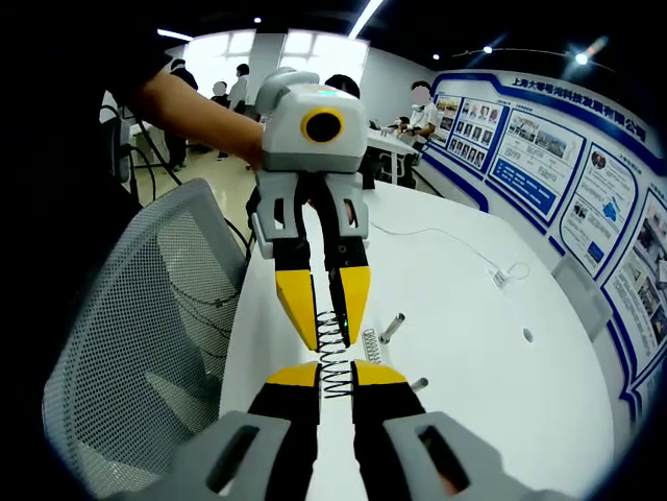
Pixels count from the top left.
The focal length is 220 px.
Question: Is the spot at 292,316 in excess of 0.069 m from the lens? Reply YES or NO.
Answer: YES

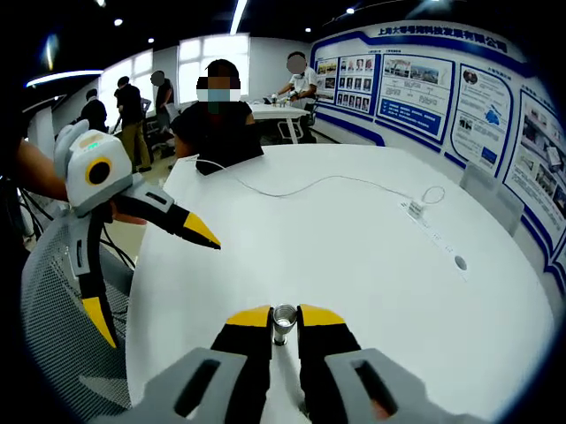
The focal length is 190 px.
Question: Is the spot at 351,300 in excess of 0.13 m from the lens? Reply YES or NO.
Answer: YES

